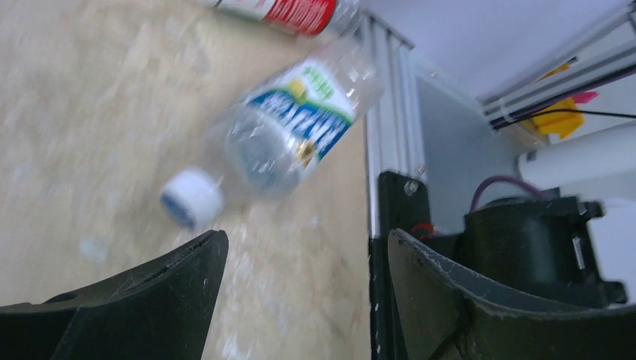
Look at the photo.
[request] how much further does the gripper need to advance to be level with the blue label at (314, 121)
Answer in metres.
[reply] 0.084 m along the approach axis.
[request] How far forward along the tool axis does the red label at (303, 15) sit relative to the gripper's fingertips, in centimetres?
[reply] That'd be 19.8 cm.
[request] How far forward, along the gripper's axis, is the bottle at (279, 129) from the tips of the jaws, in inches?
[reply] Looks like 2.5 in.
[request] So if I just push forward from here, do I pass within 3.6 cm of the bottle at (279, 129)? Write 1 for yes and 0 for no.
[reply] 1
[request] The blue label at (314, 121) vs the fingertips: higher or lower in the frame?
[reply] In the frame, the blue label at (314, 121) appears higher than the fingertips.
